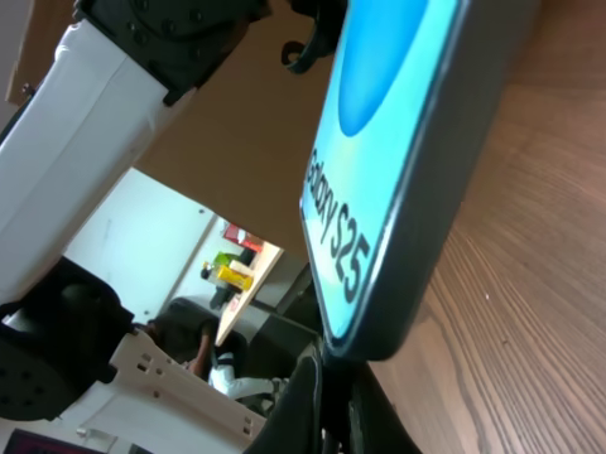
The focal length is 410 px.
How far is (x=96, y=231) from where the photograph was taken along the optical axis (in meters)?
2.674

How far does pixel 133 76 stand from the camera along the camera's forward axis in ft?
0.707

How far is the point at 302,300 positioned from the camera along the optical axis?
2.906 meters

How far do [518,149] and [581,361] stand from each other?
0.319 metres

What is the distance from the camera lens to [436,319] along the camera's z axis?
21.47 inches

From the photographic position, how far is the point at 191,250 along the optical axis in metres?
2.791

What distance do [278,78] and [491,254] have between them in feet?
1.623

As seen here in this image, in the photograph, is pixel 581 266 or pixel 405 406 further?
pixel 405 406

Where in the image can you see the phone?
(397, 164)

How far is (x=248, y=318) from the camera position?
10.001ft

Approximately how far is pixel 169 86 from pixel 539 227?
16.50 inches

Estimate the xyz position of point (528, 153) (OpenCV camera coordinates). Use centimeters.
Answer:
(30.4, -10.0, 52.7)

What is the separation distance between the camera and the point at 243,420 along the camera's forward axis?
1.179ft

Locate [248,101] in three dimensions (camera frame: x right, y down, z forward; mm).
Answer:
(-102, -237, 781)

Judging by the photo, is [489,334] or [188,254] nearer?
[489,334]

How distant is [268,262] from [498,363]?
1.973 m

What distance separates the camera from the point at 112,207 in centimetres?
262.9

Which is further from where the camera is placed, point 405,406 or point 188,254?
point 188,254
